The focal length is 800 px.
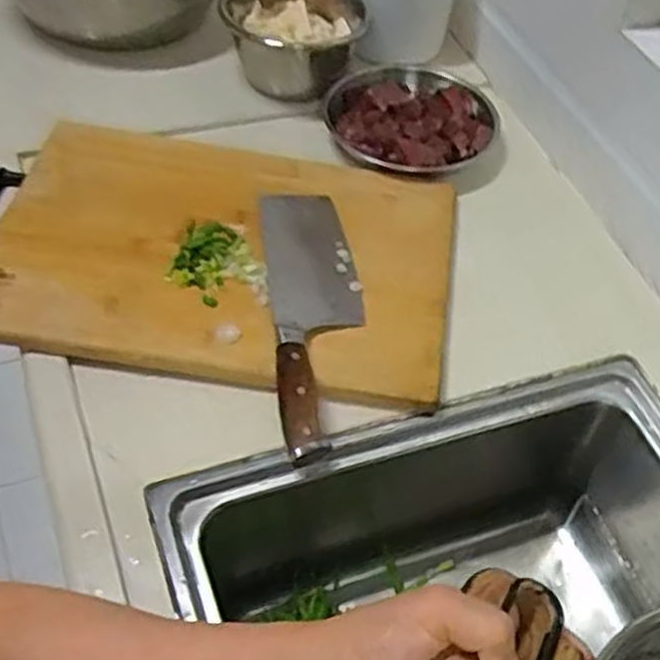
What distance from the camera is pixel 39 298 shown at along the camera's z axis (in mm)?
665

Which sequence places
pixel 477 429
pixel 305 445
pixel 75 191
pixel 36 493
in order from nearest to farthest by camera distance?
pixel 305 445 → pixel 477 429 → pixel 75 191 → pixel 36 493

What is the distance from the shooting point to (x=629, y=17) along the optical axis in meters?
0.719

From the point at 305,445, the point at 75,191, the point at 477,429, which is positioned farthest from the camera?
the point at 75,191

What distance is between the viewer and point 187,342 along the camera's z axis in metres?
0.649

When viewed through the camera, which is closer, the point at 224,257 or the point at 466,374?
the point at 224,257

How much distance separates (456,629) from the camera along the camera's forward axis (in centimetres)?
32.1

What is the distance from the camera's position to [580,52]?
0.784m

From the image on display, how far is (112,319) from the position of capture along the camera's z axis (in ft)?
2.167

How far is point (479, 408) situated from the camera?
65.9cm

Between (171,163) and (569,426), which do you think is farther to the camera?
(171,163)

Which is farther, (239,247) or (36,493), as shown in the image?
(36,493)

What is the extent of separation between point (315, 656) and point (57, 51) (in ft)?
2.553

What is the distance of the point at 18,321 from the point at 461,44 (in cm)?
58.6

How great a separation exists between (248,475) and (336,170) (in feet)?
1.114

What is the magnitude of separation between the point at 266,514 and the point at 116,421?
145 millimetres

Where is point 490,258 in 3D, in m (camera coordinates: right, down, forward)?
(0.162, -0.070, 0.818)

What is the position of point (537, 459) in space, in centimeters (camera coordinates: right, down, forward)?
(19.0, 11.9, 71.8)

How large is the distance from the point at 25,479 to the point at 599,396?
109.9cm

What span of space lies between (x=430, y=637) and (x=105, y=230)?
1.665 ft

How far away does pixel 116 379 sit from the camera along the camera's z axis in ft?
2.129

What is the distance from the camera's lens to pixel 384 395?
643 mm

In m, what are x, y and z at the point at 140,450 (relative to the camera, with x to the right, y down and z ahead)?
(-0.142, 0.091, 0.600)
